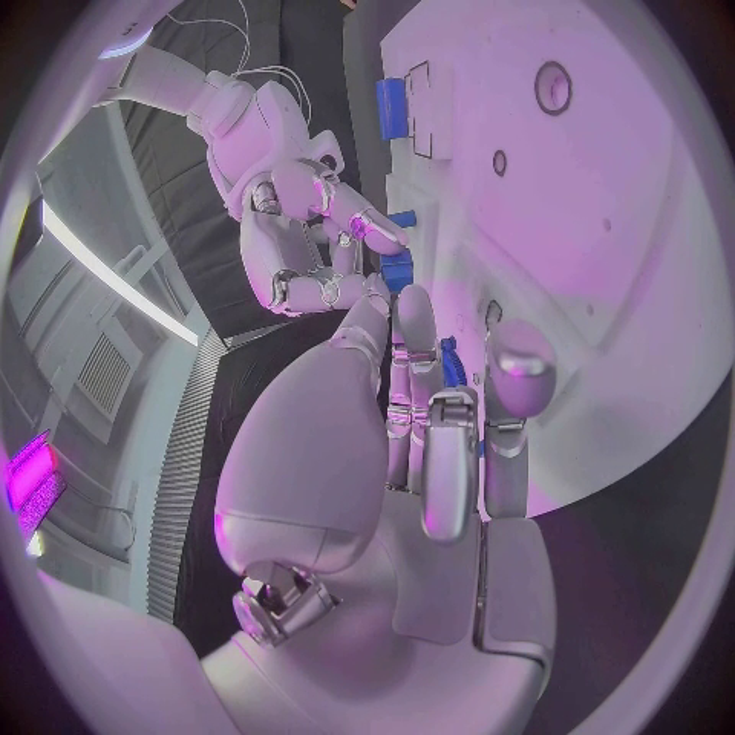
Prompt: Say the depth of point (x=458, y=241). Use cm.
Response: 17 cm.

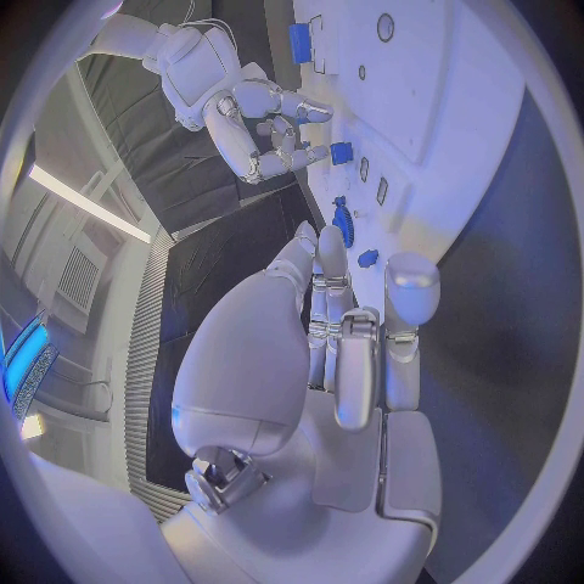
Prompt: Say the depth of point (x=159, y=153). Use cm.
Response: 80 cm.

